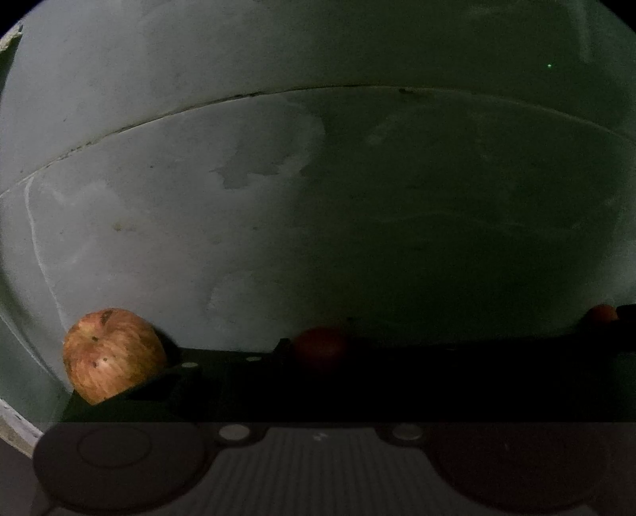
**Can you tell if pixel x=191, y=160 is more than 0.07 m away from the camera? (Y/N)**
Y

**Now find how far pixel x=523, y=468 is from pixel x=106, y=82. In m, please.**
0.193

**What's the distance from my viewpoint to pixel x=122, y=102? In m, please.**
0.093

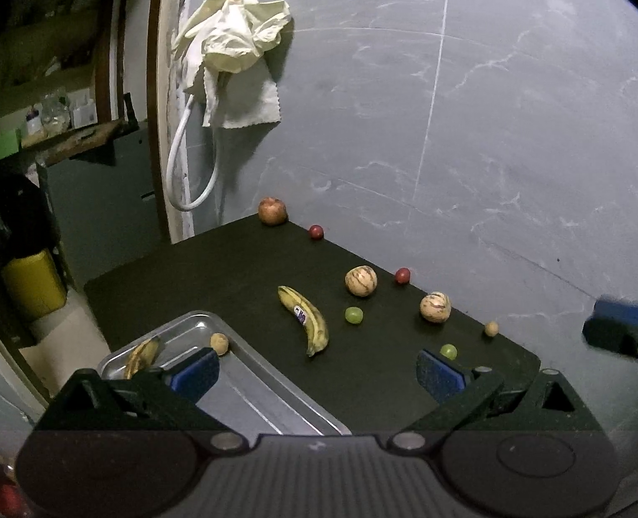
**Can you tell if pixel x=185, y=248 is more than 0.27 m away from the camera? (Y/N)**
Y

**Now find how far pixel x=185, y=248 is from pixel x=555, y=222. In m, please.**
0.665

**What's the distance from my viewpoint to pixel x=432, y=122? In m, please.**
0.432

